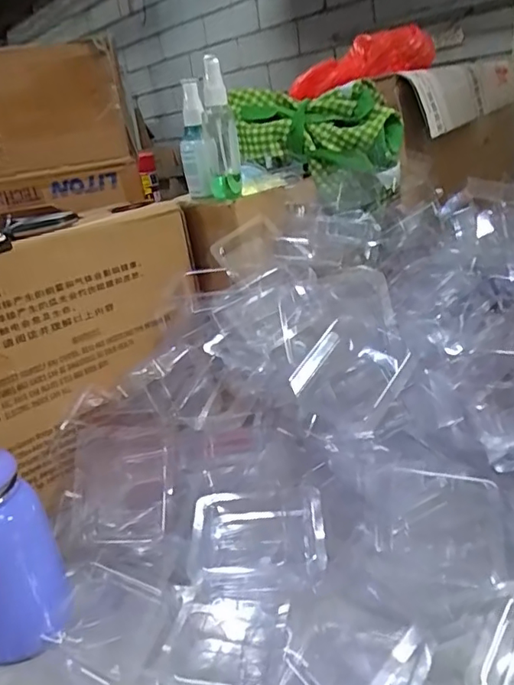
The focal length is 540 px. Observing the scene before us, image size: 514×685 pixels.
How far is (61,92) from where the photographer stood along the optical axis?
683mm

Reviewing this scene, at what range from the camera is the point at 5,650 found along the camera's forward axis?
40.1 cm

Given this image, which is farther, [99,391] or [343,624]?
[99,391]

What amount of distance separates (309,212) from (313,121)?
5.05 inches

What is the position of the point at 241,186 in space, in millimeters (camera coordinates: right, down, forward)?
(-17, -173, 598)

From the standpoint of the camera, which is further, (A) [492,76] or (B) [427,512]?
(A) [492,76]

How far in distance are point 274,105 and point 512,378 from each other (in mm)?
436

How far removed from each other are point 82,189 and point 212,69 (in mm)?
286

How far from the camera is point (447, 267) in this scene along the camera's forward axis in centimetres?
53.3

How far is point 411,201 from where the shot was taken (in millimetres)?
657

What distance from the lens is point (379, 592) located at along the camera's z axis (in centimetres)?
39.8

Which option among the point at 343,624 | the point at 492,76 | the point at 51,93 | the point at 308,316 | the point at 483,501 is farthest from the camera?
the point at 492,76

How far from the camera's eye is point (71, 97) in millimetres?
698

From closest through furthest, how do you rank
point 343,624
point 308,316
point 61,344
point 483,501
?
point 343,624 → point 483,501 → point 308,316 → point 61,344

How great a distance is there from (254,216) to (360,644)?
0.405 metres

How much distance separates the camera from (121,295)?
1.871 ft

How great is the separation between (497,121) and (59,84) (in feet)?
2.164

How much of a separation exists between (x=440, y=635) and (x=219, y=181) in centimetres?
46.4

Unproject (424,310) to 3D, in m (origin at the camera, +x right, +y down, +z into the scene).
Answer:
(0.156, -0.030, 0.506)

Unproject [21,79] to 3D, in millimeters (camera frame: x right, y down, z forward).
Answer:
(-278, -310, 639)

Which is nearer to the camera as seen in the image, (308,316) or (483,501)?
(483,501)

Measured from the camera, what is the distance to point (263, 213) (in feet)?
1.925

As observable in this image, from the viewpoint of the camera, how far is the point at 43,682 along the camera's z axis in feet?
1.266
